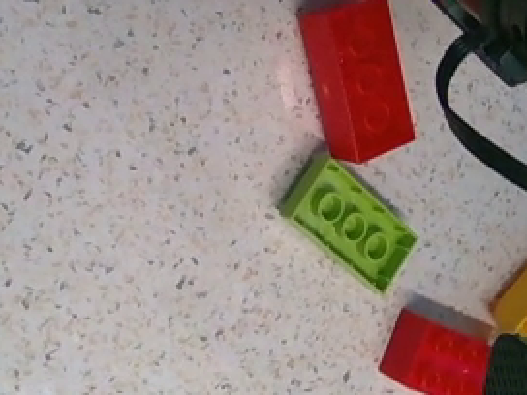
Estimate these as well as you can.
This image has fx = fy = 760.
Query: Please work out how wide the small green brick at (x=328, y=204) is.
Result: 32 mm
